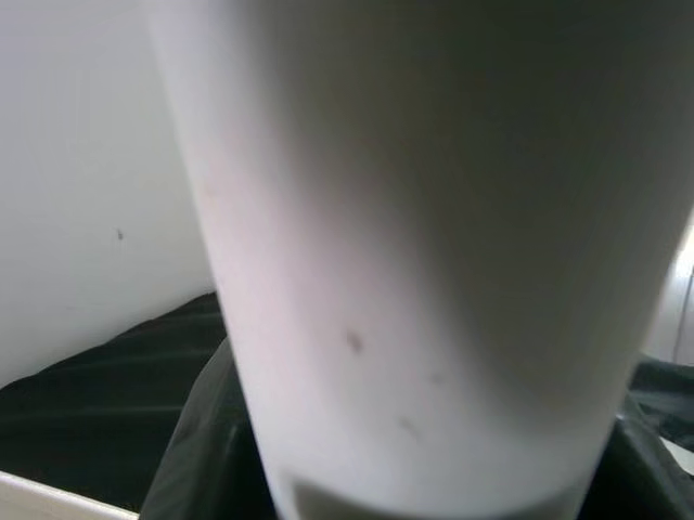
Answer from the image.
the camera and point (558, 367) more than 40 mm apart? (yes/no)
Yes
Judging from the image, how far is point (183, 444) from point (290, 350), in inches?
Around 0.9 in
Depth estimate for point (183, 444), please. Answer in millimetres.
Around 62 mm
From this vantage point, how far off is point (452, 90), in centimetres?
Around 4.0 cm
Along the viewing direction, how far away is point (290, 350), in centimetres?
Around 5.5 cm
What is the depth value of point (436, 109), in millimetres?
Around 40 mm
